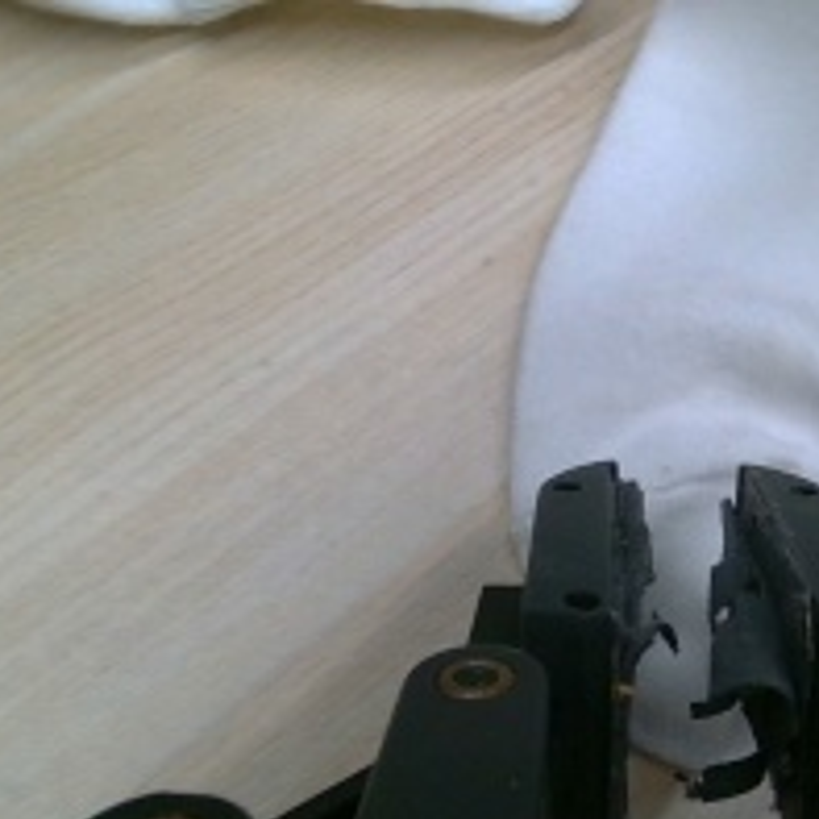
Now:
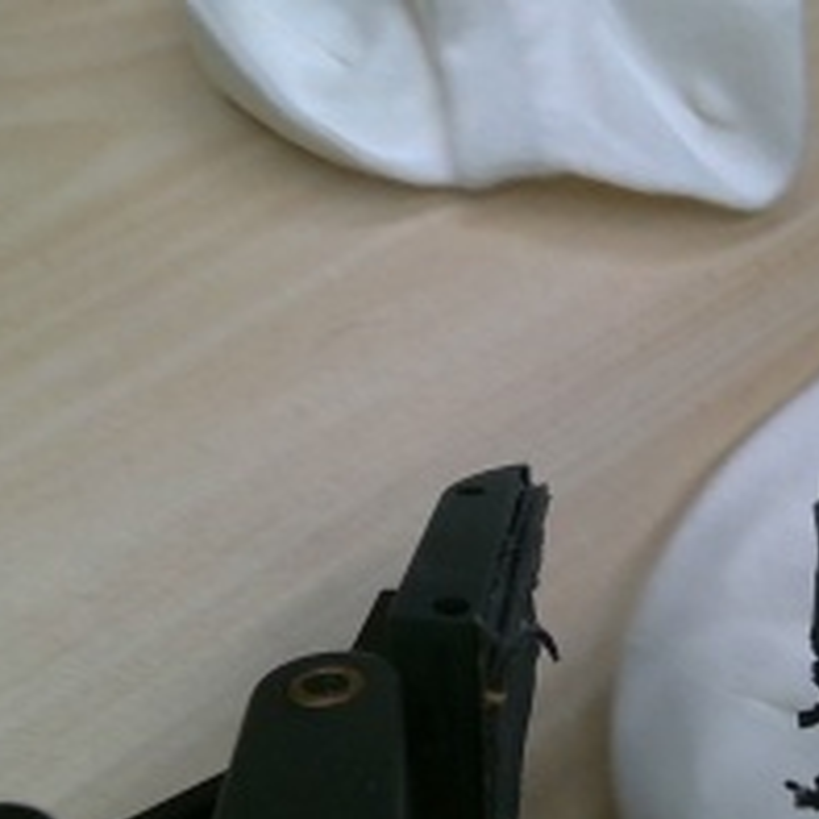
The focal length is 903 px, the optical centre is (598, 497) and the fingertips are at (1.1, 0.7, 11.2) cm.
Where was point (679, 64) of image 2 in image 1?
out of view
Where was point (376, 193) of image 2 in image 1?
[91, 40]
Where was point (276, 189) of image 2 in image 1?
out of view
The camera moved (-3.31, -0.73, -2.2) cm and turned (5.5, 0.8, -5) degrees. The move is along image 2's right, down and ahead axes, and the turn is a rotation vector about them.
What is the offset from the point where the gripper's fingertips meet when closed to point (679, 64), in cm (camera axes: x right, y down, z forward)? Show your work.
Match in image 1: out of view, so can't triangulate
Depth ~ 17.1 cm
Right of the camera = (x - centre x) * depth / focal length = (679 - 598) * 17.1 / 903 = 1.5 cm
Down from the camera = (y - centre y) * depth / focal length = (64 - 497) * 17.1 / 903 = -8.2 cm
Offset = (right, down, depth) - fingertips = (1.5, -8.2, 17.1) - (1.1, 0.7, 11.2) = (0.4, -8.9, 5.9) cm
Between the fingers? no
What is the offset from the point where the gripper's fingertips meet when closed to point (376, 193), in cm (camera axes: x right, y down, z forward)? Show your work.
Match in image 1: (91, 40)
Lens distortion: small
Without the rotation = (91, 40) rotated by (-5.5, -0.8, 5) degrees = (134, 101)
Shift in x = 134 - 376 = -242 px
Pixels from centre = 134 - 598 = -464 px
Depth = (focal length * move right - pixels from centre * move ahead) / shift = (903 * (-3.31) - (-464) * (-2.2)) / (-242) = (-2988.93 - 1020.8) / (-242) = -4009.73 / (-242) = 16.6 cm
Right of the camera = (x - centre x) * depth / focal length = (376 - 598) * 16.6 / 903 = -4.1 cm
Down from the camera = (y - centre y) * depth / focal length = (193 - 497) * 16.6 / 903 = -5.6 cm
Offset = (right, down, depth) - fingertips = (-4.1, -5.6, 16.6) - (1.1, 0.7, 11.2) = (-5.2, -6.3, 5.4) cm
Between the fingers? no
